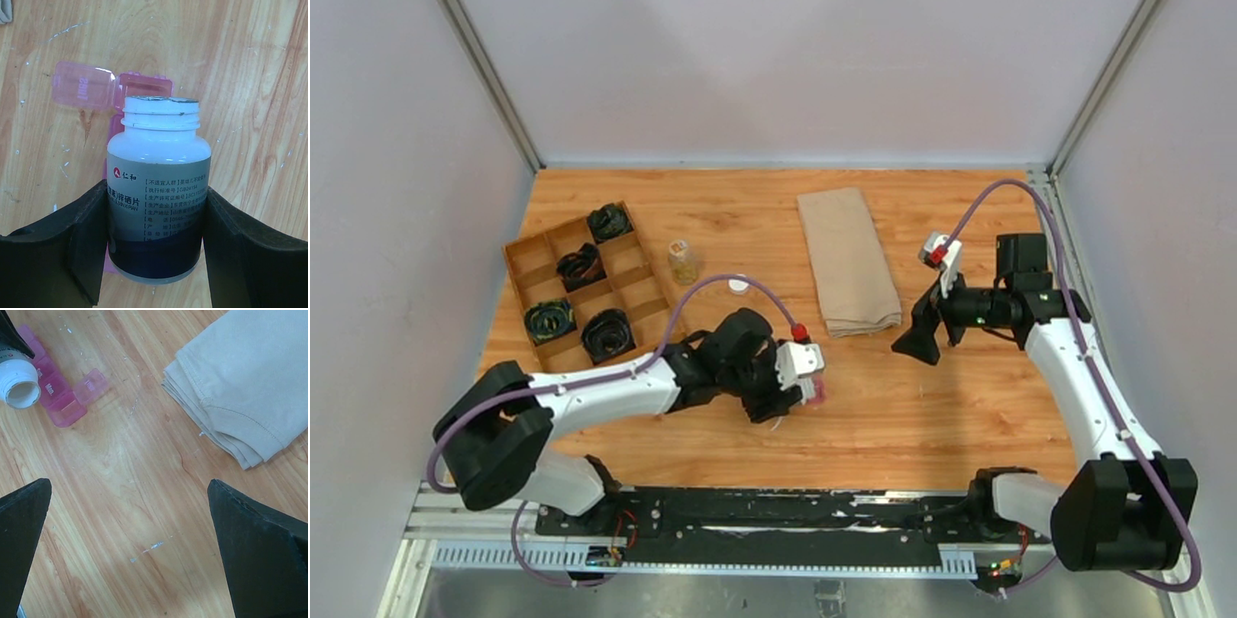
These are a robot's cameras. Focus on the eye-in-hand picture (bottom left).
Depth-wise, along the approach, the strip located at (53,391) lies in front of the fingers by 17.8 cm.
The left/right displacement of the strip located at (53,391) relative to the tool tip is 9.7 cm to the left.
